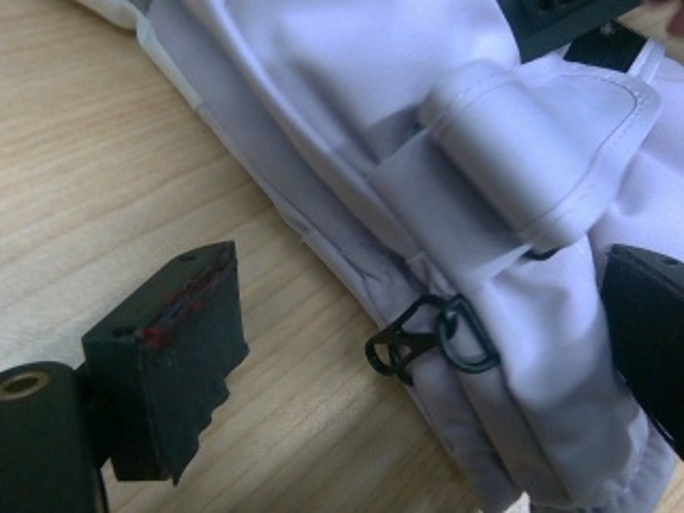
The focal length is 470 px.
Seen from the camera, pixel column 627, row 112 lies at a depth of 0.086 meters.
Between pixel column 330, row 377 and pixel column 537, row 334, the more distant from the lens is pixel column 330, row 377.
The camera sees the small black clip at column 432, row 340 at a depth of 0.087 meters.
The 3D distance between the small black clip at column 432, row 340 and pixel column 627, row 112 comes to 0.059 meters.
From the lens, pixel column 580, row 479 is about 0.079 meters away.
